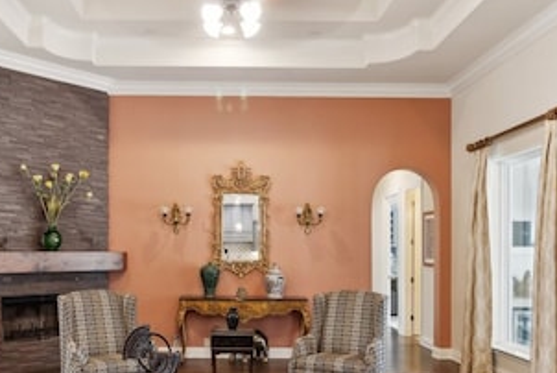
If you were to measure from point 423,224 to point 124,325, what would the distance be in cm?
550

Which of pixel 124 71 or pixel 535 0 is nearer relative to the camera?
pixel 535 0

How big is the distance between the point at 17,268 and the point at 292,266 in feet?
11.0

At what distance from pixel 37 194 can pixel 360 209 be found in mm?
4023

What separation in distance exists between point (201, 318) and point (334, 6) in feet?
13.3

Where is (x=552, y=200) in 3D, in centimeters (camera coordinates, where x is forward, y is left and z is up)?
(498, -231, -14)

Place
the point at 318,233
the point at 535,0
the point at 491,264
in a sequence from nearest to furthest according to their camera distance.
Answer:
1. the point at 535,0
2. the point at 491,264
3. the point at 318,233

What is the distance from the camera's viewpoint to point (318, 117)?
297 inches

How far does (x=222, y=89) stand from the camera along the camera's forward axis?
292 inches

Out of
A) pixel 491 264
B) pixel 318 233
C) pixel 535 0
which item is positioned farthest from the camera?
pixel 318 233

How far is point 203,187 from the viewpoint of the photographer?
7.31 metres

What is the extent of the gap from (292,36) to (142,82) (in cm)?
199

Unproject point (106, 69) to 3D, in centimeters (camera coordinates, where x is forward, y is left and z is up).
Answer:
(678, 208, 137)

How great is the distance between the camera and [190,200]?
727 cm

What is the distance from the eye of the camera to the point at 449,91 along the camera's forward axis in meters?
7.69

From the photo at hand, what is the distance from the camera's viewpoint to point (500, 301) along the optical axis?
6.36 metres

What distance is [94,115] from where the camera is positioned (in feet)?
23.3

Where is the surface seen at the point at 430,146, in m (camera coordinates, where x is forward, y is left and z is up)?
(7.63, -1.96, 0.48)

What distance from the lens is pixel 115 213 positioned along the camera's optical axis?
7.18 meters

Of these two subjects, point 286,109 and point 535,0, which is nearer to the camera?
point 535,0

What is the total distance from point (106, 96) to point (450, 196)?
15.3ft

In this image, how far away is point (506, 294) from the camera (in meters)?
6.33
